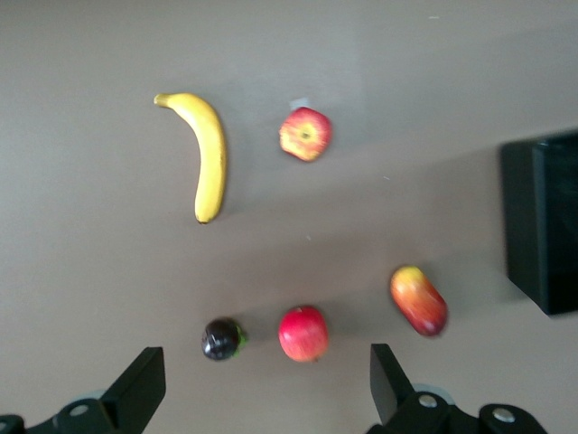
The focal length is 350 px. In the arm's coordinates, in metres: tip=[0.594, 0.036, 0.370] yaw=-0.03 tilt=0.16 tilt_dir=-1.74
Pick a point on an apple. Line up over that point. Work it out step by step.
Apple: at (305, 130)
Where the gripper would land: (290, 202)
Gap right in the picture ≈ 0.023 m
Gap up in the picture ≈ 0.104 m
Picture right, in the arm's axes = (cos(yaw), sin(yaw)) = (cos(-0.03), sin(-0.03)) = (1.000, -0.030)
Picture up, in the arm's axes = (-sin(yaw), cos(yaw)) = (0.030, 1.000)
Move = gap right · picture right + gap up · picture up = 0.023 · (1.000, -0.030) + 0.104 · (0.030, 1.000) = (0.026, 0.103) m
Target = tip + move = (0.594, 0.036) + (0.026, 0.103) = (0.620, 0.139) m
Length of the move = √(0.026² + 0.103²) = 0.106 m
Lined up to begin with (within 0.02 m)? 0.106 ≥ 0.02, so no
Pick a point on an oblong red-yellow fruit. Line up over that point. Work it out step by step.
Oblong red-yellow fruit: at (418, 300)
Where the gripper would land: (290, 202)
Gap right in the picture ≈ 0.188 m
Gap up in the picture ≈ -0.142 m
Picture right, in the arm's axes = (cos(yaw), sin(yaw)) = (cos(-0.03), sin(-0.03)) = (1.000, -0.030)
Picture up, in the arm's axes = (-sin(yaw), cos(yaw)) = (0.030, 1.000)
Move = gap right · picture right + gap up · picture up = 0.188 · (1.000, -0.030) + (-0.142) · (0.030, 1.000) = (0.184, -0.148) m
Target = tip + move = (0.594, 0.036) + (0.184, -0.148) = (0.778, -0.112) m
Length of the move = √(0.184² + (-0.148)²) = 0.236 m
Lined up to begin with (within 0.02 m)? 0.236 ≥ 0.02, so no
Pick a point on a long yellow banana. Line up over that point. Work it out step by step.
Long yellow banana: at (191, 108)
Where the gripper would land: (290, 202)
Gap right in the picture ≈ -0.131 m
Gap up in the picture ≈ 0.137 m
Picture right, in the arm's axes = (cos(yaw), sin(yaw)) = (cos(-0.03), sin(-0.03)) = (1.000, -0.030)
Picture up, in the arm's axes = (-sin(yaw), cos(yaw)) = (0.030, 1.000)
Move = gap right · picture right + gap up · picture up = -0.131 · (1.000, -0.030) + 0.137 · (0.030, 1.000) = (-0.127, 0.141) m
Target = tip + move = (0.594, 0.036) + (-0.127, 0.141) = (0.467, 0.177) m
Length of the move = √((-0.127)² + 0.141²) = 0.190 m
Lined up to begin with (within 0.02 m)? 0.190 ≥ 0.02, so no
